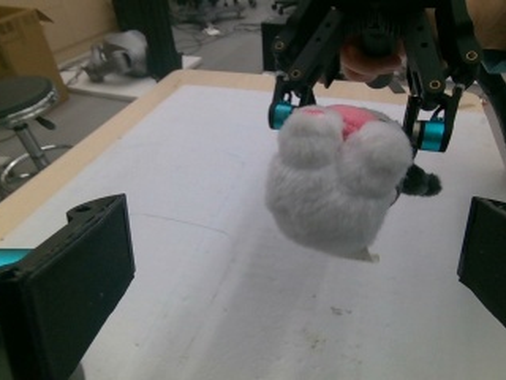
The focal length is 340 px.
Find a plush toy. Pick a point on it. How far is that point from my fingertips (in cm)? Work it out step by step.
Where the fingertips would meet: at (290, 212), depth: about 11.4 cm
Plush toy: at (340, 173), depth: about 11.4 cm
Ahead = object depth - fingertip depth = 11.4 - 11.4 = 0.0 cm
Right of the fingertips: about 1.7 cm
Down from the fingertips: about -1.3 cm
Straight-line distance = sqrt(ahead^2 + right^2 + down^2) = sqrt(0.0^2 + 1.7^2 + (-1.3)^2) = 2.1 cm
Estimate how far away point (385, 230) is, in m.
0.340
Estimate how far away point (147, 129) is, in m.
0.516
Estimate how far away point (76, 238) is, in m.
0.070
